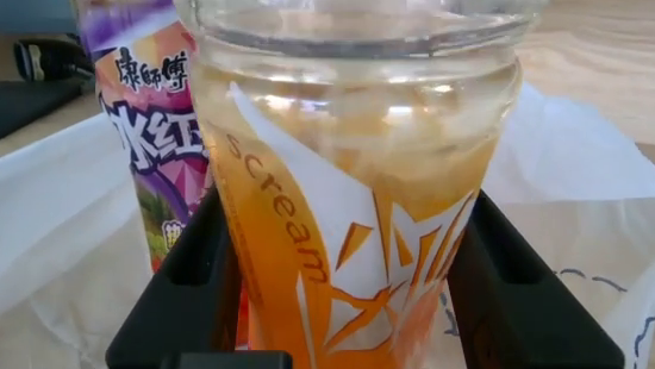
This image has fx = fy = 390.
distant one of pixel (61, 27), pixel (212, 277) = pixel (61, 27)
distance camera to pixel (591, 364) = 64 millimetres
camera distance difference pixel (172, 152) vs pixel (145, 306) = 63 millimetres
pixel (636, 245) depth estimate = 157 millimetres
